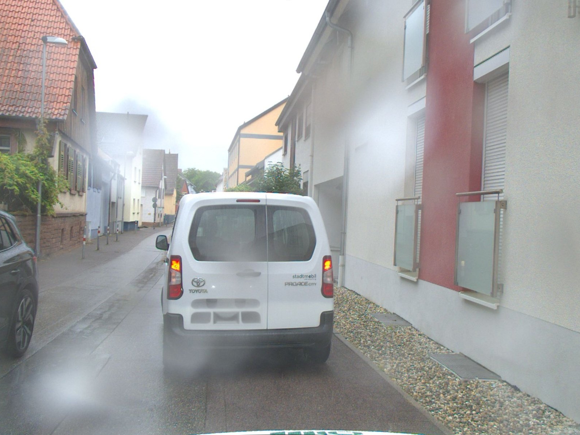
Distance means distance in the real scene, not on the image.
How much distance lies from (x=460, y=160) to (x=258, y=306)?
3.27 m

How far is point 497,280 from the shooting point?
6511 mm

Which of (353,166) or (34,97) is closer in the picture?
(353,166)

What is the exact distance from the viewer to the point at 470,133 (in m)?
7.01

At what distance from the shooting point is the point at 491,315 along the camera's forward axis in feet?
20.7

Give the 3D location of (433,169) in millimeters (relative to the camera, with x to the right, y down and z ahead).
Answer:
(2014, -637, 8231)

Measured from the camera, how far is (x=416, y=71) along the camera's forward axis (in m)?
9.34

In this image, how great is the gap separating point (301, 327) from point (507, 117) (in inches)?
124

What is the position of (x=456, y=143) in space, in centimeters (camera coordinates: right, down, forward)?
(210, -90, 741)

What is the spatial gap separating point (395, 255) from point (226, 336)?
16.3 ft

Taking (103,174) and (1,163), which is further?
(103,174)

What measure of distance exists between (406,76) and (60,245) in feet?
49.2

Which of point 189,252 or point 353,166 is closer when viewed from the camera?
point 189,252

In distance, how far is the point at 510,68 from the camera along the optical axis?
6141 millimetres

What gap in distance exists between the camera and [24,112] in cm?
1852

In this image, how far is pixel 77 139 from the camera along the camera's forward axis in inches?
893

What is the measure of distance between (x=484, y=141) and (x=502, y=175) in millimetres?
594

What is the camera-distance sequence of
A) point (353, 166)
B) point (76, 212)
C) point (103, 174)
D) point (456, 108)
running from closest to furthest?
point (456, 108) < point (353, 166) < point (76, 212) < point (103, 174)

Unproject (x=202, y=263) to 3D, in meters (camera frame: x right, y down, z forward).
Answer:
(-0.85, 0.42, 5.66)

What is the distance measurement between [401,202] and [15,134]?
1394 cm

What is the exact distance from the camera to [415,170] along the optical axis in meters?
9.48

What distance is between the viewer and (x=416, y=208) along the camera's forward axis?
8.37 meters

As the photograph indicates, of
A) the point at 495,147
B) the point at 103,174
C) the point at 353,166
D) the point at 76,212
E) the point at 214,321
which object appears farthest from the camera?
the point at 103,174
